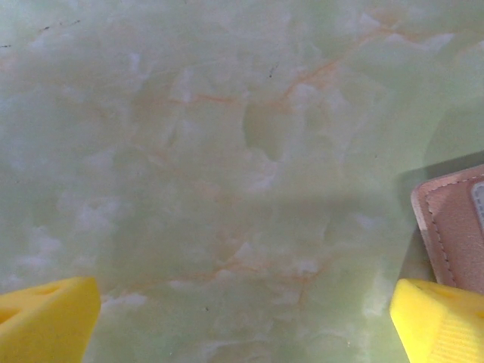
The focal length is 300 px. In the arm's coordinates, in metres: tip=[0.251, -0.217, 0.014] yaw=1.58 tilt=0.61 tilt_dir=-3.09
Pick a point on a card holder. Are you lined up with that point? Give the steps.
Card holder: at (454, 227)
Where the gripper would land, going straight down: (245, 273)
Gap right in the image ≈ 0.066 m
Gap up in the image ≈ 0.015 m
Image right, in the arm's axes = (cos(yaw), sin(yaw)) = (cos(1.58), sin(1.58)) = (-0.009, 1.000)
Image up, in the arm's axes = (-sin(yaw), cos(yaw)) = (-1.000, -0.009)
Move = gap right × image right + gap up × image up = 0.066 × (-0.009, 1.000) + 0.015 × (-1.000, -0.009) = (-0.016, 0.066) m
Target = tip + move = (0.251, -0.217) + (-0.016, 0.066) = (0.235, -0.151) m
Length of the move = √((-0.016)² + 0.066²) = 0.068 m
Lined up (within 0.02 m)? 0.068 ≥ 0.02, so no
